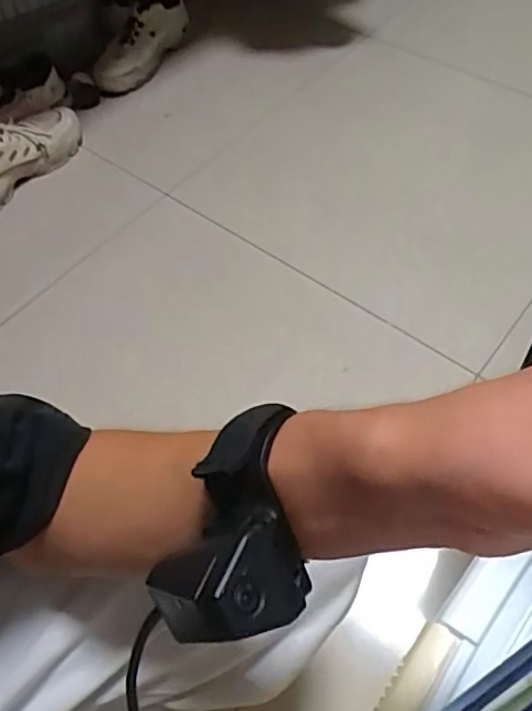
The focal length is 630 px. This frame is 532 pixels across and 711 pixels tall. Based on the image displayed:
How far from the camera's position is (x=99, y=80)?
1.225m

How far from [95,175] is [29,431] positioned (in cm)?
89.1

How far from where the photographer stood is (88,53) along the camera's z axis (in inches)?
47.88

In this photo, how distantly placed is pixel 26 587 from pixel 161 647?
3.47 inches

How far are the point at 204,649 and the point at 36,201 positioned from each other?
937 millimetres

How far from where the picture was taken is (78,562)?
0.335m

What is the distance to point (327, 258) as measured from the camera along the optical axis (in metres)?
1.043

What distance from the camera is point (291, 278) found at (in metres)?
0.911

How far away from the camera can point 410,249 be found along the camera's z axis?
102.5cm

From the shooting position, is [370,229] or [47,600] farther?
[370,229]

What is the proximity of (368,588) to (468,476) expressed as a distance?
0.517m

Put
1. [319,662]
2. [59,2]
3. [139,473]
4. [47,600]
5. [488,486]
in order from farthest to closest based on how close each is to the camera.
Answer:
[59,2], [319,662], [47,600], [139,473], [488,486]

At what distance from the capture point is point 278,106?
4.092 ft

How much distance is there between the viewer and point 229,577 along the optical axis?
206 mm

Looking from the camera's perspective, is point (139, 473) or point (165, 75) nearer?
point (139, 473)

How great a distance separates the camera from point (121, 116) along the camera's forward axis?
1.257m

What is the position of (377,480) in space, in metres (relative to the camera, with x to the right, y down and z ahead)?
(0.036, 0.039, 0.197)

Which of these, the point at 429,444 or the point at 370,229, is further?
the point at 370,229

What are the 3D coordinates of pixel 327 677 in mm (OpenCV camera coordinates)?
(64, 324, 647)

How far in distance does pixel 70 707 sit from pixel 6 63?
1097 mm

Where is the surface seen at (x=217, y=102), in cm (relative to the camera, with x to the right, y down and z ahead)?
(-9.4, -50.0, 121.8)

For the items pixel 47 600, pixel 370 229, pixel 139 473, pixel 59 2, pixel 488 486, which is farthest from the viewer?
pixel 59 2

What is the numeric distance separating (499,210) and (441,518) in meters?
0.913
